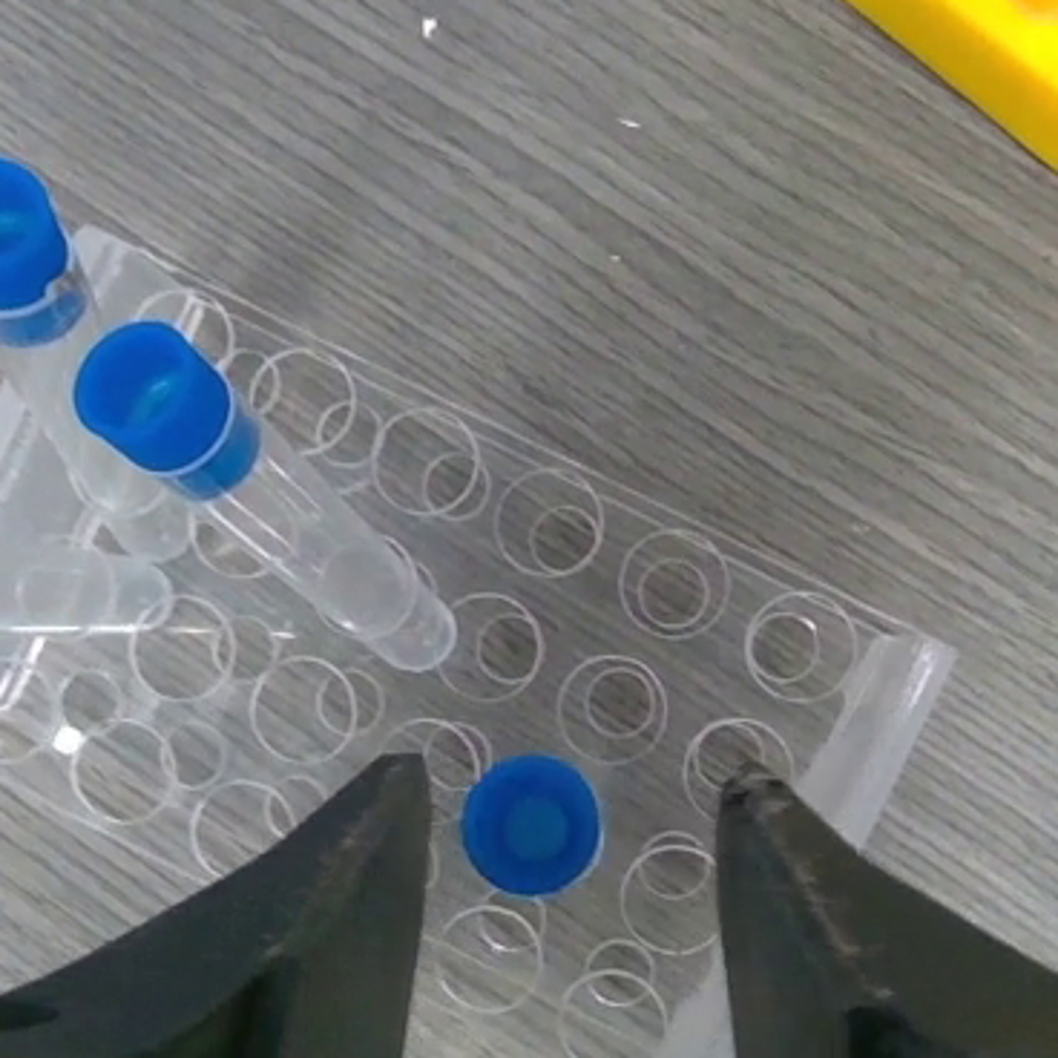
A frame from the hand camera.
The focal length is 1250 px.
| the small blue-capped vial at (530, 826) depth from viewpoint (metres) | 0.113 |
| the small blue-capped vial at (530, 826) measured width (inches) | 0.5 |
